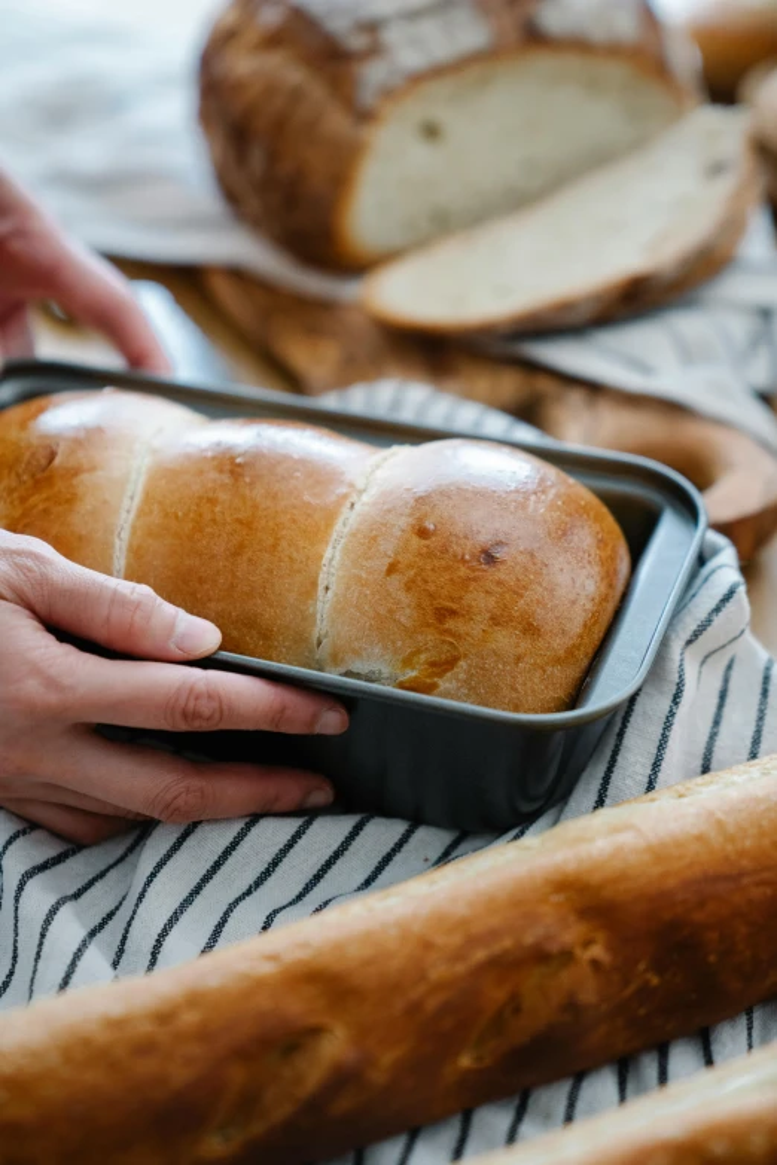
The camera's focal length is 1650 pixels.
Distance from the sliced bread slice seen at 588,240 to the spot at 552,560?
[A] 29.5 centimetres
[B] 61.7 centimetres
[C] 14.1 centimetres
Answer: [A]
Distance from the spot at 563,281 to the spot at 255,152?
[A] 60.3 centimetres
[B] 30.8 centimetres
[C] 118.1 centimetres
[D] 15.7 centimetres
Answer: [D]
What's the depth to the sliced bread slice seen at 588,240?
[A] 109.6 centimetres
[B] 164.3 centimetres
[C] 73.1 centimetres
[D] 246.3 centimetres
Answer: [C]
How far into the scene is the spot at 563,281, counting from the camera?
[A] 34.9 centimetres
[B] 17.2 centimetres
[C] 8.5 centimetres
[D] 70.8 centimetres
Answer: [D]
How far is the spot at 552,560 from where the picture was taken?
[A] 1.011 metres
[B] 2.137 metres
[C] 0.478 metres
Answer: [C]
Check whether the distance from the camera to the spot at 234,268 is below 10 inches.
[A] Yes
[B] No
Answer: [B]
